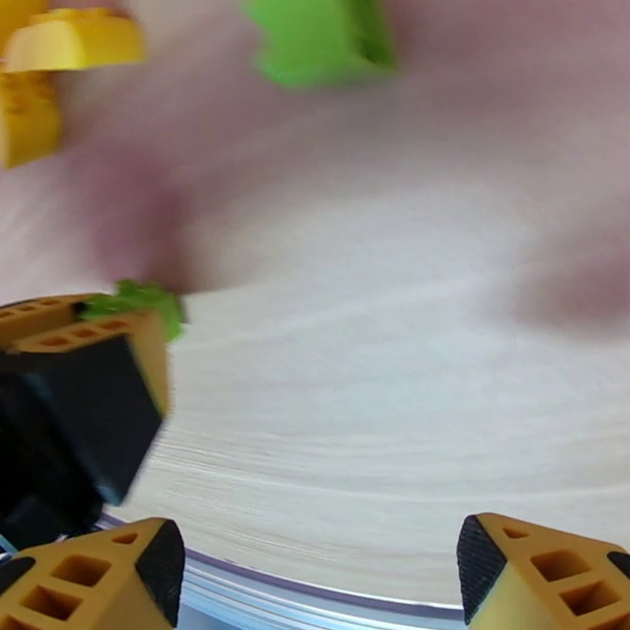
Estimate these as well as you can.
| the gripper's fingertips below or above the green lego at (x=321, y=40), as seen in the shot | below |
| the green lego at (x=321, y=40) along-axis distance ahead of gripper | 0.04 m |
